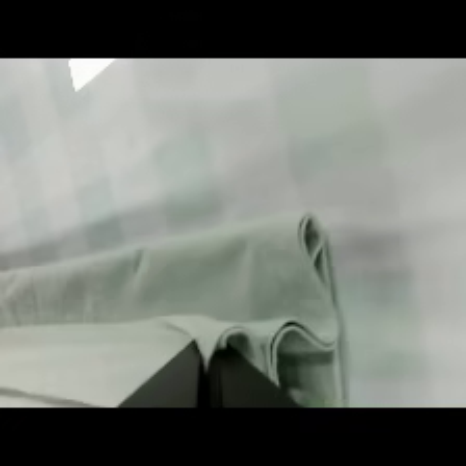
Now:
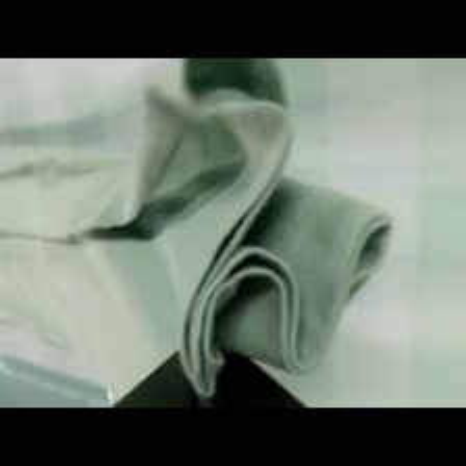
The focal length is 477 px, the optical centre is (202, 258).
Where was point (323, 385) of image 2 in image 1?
out of view
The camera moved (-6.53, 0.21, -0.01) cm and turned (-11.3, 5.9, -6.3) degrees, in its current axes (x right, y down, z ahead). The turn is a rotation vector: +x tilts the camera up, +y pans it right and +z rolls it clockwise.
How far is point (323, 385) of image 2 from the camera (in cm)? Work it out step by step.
Same point in image 1: out of view, so can't triangulate
Estimated depth ≈ 25.1 cm
